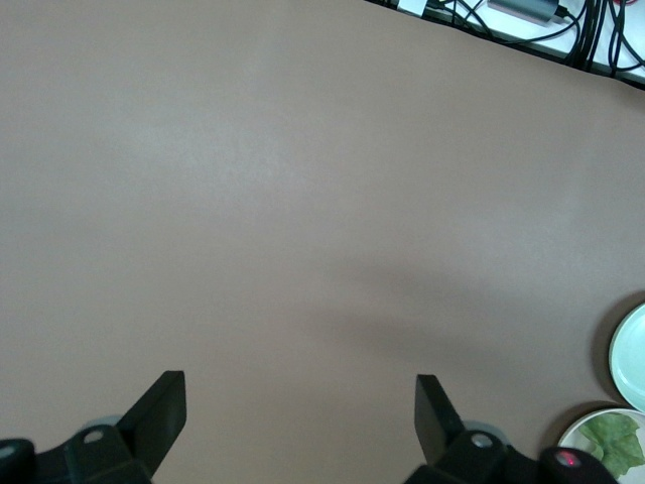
What's the camera's distance to the lettuce? 61.7 cm
how far away is the point at <499, 448> from the point at <496, 417> 61.3 cm
Could you check if the point at <311, 110> is closer to the camera than 44 cm? no
